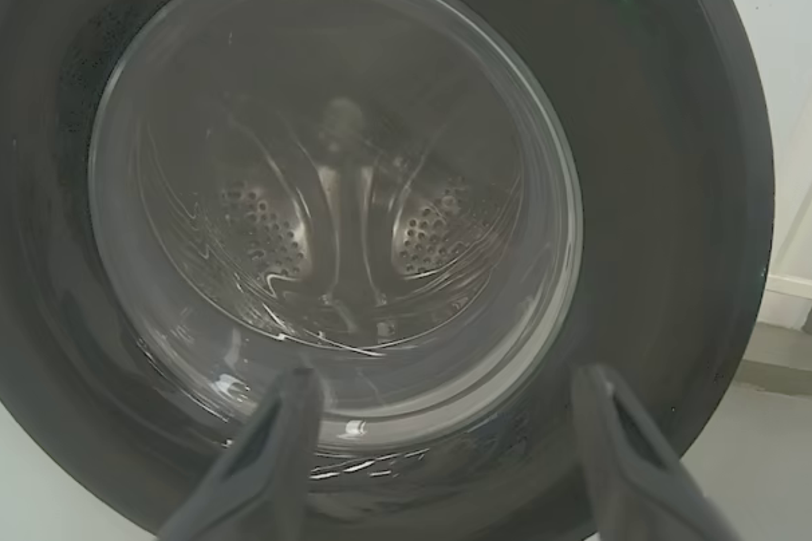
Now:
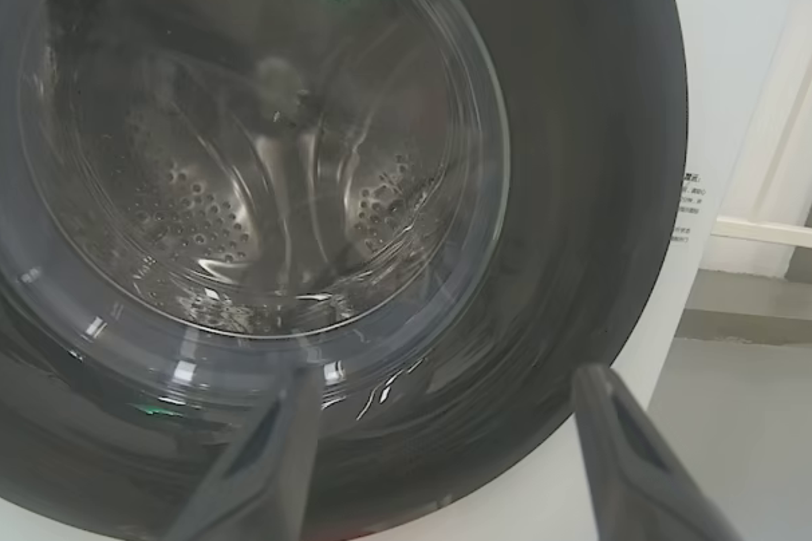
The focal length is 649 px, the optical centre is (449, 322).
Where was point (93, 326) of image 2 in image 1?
[175, 328]
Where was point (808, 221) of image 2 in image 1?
out of view
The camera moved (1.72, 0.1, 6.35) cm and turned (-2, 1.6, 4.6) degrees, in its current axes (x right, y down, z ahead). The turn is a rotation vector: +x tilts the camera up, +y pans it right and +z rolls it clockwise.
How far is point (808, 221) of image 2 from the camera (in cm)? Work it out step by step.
In image 1: out of view, so can't triangulate
Depth ≈ 146.3 cm
